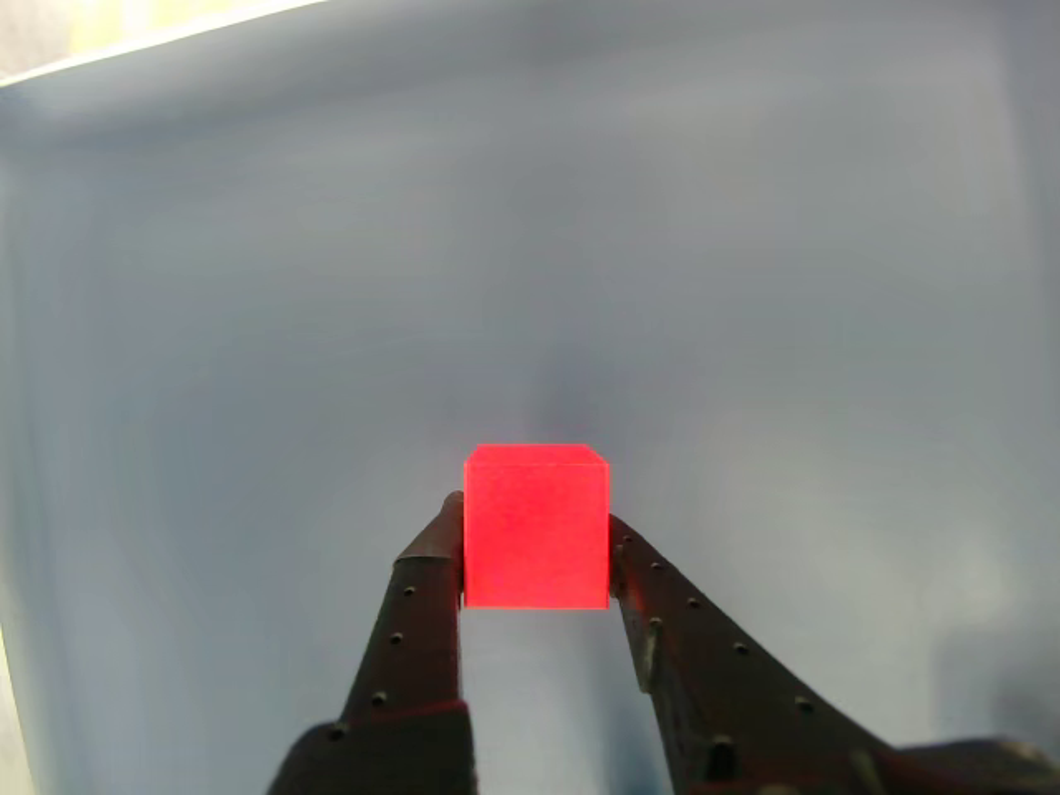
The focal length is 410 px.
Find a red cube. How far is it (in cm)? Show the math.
Location: (534, 525)
Opposite edges: (462, 526), (608, 526)
Apparent span = 608 - 462 = 146 px
True span: about 3.8 cm
Depth = focal length * true span / apparent span = 410 * 3.8 / 146 = 10.7 cm
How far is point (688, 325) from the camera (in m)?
0.19
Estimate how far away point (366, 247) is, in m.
0.19
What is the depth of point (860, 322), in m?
0.19
